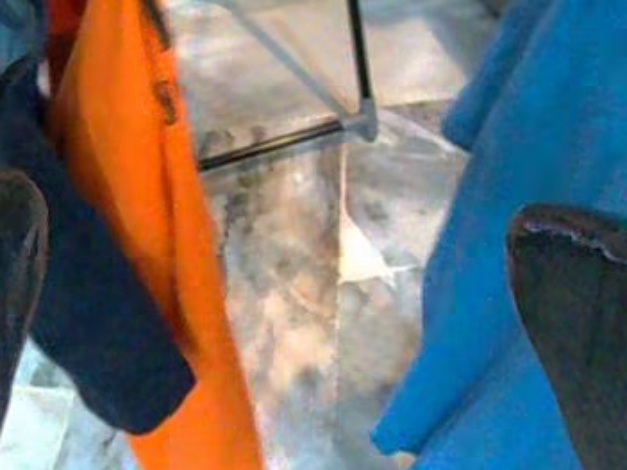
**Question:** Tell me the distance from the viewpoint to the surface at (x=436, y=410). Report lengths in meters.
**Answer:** 0.657m

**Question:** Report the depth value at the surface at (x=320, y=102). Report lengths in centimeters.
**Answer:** 113.9cm

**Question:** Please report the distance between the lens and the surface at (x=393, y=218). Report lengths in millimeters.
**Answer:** 1004mm

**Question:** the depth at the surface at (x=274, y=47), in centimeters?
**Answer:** 122.4cm

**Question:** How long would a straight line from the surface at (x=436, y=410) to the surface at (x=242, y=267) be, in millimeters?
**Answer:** 381mm

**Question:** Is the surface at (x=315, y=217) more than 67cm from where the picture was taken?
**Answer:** yes

